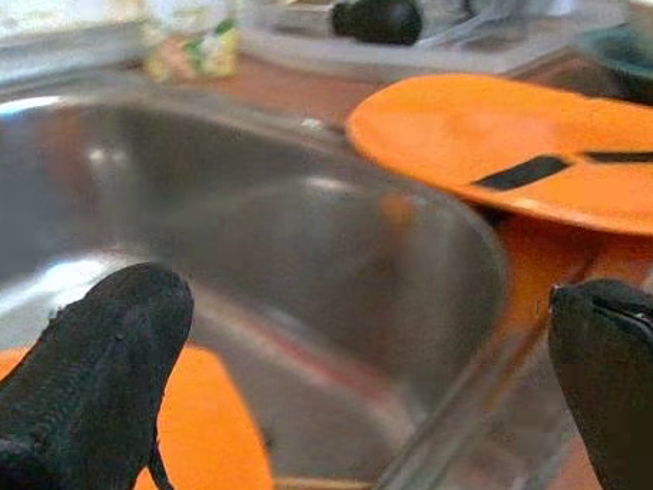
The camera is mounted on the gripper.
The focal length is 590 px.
Input: Tell which is farther away: the spot at x=314, y=125 or the spot at x=277, y=85. Answer in a sentence.
Output: Ranking the spot at x=314, y=125 and the spot at x=277, y=85 by depth, the farther comes out as the spot at x=277, y=85.
Input: Check: the spot at x=151, y=295 nearer than 4.7 inches to camera? Reply YES or NO.
Output: YES.
Input: In this photo, does the spot at x=128, y=159 lie less than 40 inches from the point the shot was taken from? Reply YES or NO.
Output: YES.
